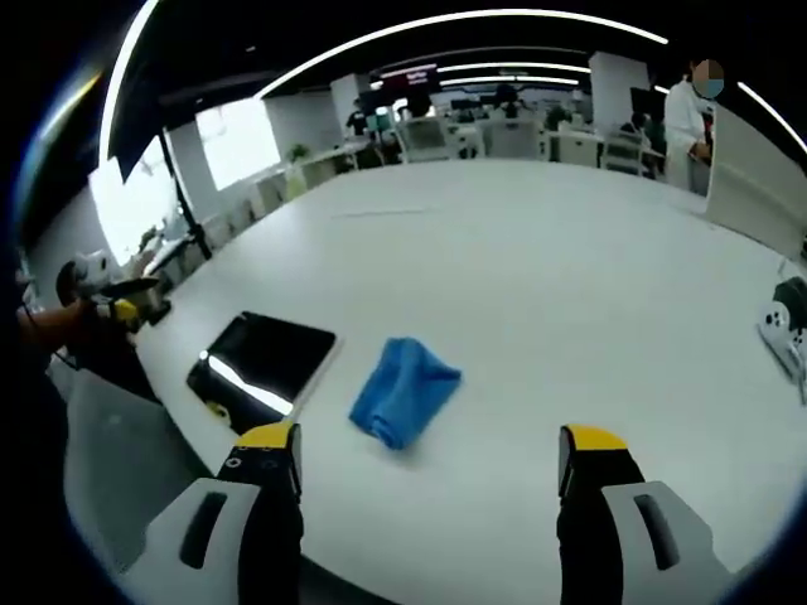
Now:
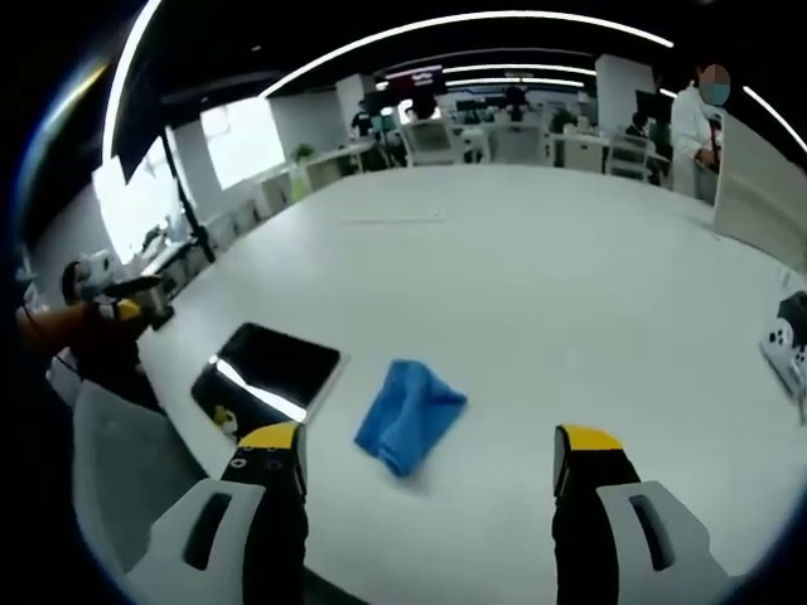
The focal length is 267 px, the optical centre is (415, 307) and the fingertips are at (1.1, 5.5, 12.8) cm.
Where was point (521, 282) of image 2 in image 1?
[515, 267]
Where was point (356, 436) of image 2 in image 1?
[350, 413]
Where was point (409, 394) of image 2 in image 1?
[403, 370]
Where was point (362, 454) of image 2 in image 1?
[356, 431]
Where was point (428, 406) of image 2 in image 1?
[422, 381]
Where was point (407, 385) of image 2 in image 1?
[402, 361]
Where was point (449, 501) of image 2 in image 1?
[446, 475]
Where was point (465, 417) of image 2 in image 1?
[461, 392]
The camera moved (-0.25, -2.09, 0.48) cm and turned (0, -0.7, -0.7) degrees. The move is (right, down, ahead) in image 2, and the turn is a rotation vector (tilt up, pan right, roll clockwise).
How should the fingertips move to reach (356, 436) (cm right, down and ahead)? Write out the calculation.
In image 1: (350, 413)
Lens distortion: too large to triangulate
Estimated depth ~ 20.7 cm
Right of the camera ~ -5.1 cm
Down from the camera ~ 11.2 cm
From the fingertips = (right, down, depth) - fingertips = (-5.1, 11.2, 20.7) - (1.1, 5.5, 12.8) = (-6.2, 5.7, 7.9) cm
Between the fingers? no
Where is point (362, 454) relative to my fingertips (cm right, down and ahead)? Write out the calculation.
In image 1: (356, 431)
Lens distortion: too large to triangulate
Estimated depth ~ 20.0 cm
Right of the camera ~ -4.5 cm
Down from the camera ~ 12.5 cm
From the fingertips = (right, down, depth) - fingertips = (-4.5, 12.5, 20.0) - (1.1, 5.5, 12.8) = (-5.6, 7.0, 7.2) cm
Between the fingers? no
